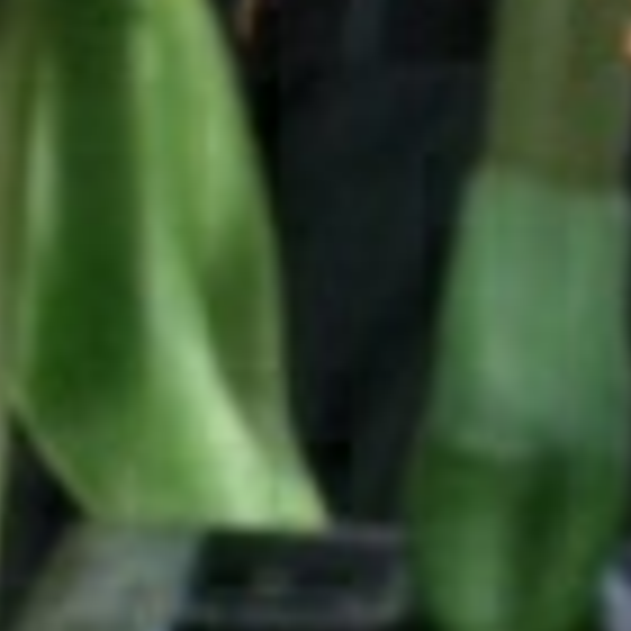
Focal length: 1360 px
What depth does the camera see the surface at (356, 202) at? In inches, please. 44.1 inches.
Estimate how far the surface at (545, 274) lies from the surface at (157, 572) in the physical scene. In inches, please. 1.0 inches.
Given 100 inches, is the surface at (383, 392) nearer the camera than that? Yes.
